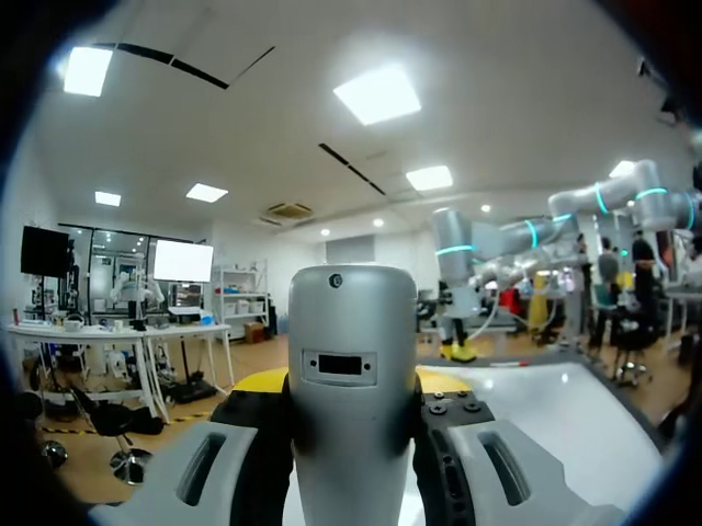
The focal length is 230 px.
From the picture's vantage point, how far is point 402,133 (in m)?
2.18

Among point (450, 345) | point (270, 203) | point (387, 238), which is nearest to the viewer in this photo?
point (450, 345)

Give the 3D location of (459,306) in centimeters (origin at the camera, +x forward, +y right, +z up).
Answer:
(53.3, 25.3, -8.7)

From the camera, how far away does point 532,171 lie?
8.349 feet

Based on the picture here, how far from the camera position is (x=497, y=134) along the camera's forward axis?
195.2cm

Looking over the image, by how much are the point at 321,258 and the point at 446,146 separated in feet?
14.80

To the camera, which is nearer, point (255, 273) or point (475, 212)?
point (475, 212)

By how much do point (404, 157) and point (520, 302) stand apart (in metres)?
3.11

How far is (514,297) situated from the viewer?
133.33 inches

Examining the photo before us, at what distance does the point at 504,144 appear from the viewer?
2093 millimetres

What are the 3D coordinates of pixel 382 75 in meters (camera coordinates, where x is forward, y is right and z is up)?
(1.288, 0.194, 1.493)

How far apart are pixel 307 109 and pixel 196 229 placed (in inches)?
161.27

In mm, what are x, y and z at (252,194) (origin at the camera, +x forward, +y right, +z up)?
(3398, -1702, 1262)

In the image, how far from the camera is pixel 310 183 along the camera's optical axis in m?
3.31

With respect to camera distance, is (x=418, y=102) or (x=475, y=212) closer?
(x=418, y=102)

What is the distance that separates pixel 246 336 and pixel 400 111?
4424mm

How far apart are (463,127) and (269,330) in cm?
479.2

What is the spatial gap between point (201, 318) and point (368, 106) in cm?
232.1

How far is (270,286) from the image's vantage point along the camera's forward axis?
508.1 centimetres

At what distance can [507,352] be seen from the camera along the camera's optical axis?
2.66m

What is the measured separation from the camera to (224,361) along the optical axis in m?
2.80

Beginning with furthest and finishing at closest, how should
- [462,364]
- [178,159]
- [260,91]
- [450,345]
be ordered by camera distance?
[178,159] > [260,91] > [462,364] > [450,345]

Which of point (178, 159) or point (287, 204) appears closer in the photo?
point (178, 159)
